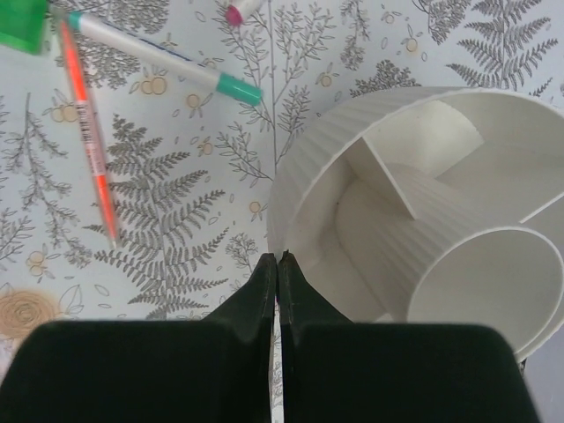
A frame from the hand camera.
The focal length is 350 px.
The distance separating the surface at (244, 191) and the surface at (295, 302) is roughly 0.181 meters.
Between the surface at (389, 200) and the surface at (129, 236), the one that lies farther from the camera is the surface at (129, 236).
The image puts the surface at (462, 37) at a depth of 0.265 meters.
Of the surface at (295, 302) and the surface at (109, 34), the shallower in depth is the surface at (295, 302).
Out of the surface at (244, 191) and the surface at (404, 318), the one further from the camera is the surface at (244, 191).
